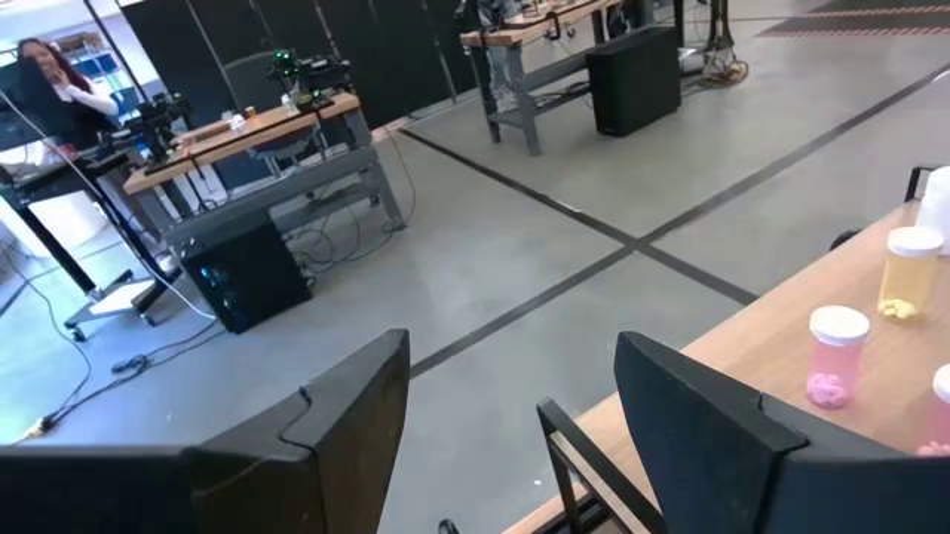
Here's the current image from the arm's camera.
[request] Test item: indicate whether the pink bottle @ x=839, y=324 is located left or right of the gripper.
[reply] right
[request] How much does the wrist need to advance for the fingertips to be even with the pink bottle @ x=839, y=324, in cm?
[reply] 14.2 cm
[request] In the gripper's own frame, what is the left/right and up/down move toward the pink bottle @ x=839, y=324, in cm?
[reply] right by 18.9 cm, down by 6.2 cm
